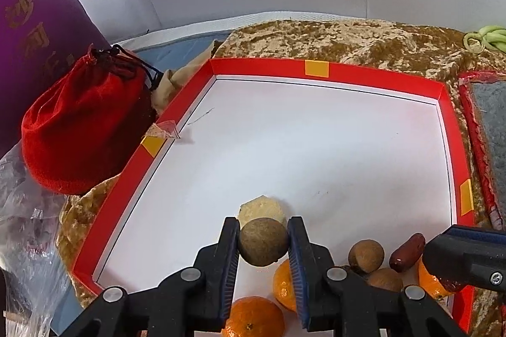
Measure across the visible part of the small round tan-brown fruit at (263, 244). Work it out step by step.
Real size ≈ 2.1 cm
Edges: (263, 217), (263, 266)
Size in the image = 266 - 217 = 49 px
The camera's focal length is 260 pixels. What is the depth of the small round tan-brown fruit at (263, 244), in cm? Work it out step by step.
Distance = focal length × real size / size in the image = 260 × 2.1 / 49 = 11.1 cm
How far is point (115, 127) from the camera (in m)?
0.209
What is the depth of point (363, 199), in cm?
17.7
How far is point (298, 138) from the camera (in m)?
0.223
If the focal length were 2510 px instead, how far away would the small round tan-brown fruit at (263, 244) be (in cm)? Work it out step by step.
Distance = focal length × real size / size in the image = 2510 × 2.1 / 49 = 107.6 cm
